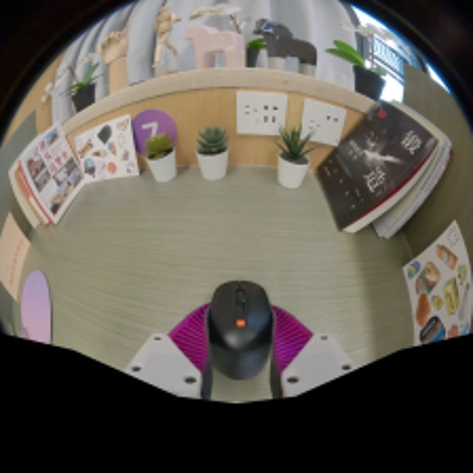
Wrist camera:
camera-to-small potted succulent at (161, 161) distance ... 0.304 metres
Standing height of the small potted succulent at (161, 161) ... 0.087 metres
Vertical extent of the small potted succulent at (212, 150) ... 0.093 metres
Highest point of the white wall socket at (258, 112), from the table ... 0.158 metres
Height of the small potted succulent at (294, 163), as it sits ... 0.098 metres
